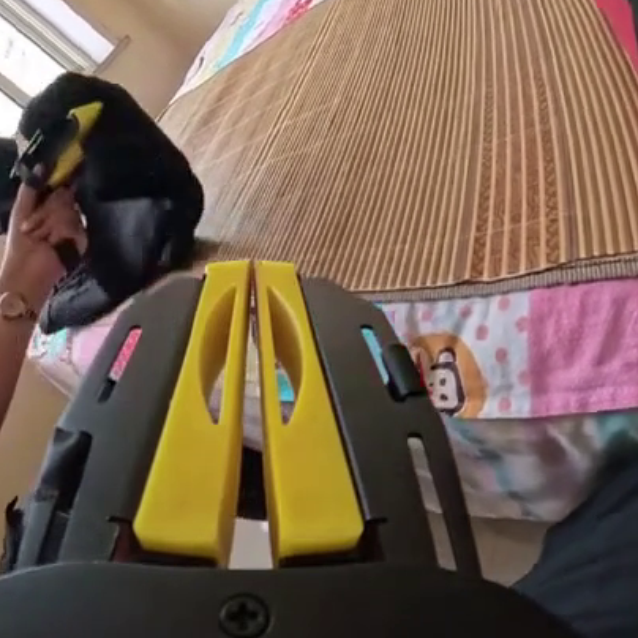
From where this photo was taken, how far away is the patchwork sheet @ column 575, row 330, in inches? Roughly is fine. 9 in
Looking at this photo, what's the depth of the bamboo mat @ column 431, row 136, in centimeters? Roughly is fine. 38 cm
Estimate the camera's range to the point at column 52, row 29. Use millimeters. 1499 mm
